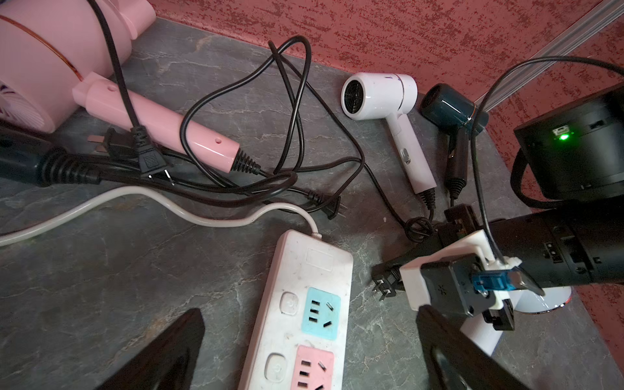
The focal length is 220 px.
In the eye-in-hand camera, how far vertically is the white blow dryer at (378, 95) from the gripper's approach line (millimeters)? up 63 mm
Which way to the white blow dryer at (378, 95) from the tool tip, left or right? right
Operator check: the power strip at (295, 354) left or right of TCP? left
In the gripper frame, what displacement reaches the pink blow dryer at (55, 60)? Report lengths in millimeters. left 192 mm, then up 98 mm, then forward 127 mm
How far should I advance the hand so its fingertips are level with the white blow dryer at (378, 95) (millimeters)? 293 mm
